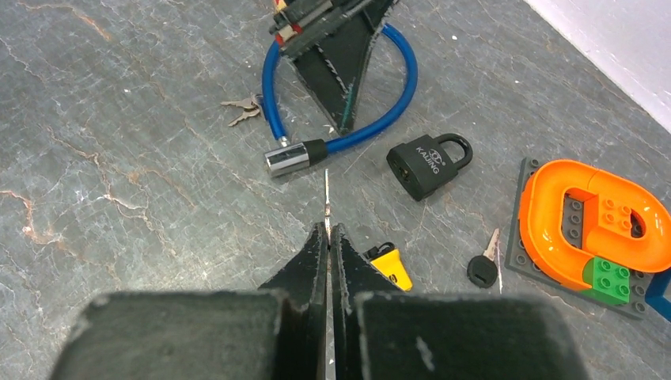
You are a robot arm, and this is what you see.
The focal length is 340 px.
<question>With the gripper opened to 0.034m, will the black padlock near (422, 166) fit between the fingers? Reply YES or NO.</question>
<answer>NO</answer>
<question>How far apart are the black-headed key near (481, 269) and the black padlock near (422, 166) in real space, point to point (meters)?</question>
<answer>0.108m</answer>
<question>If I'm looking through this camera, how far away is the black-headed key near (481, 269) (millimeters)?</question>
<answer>312mm</answer>
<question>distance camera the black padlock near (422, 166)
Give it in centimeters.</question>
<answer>32.5cm</answer>
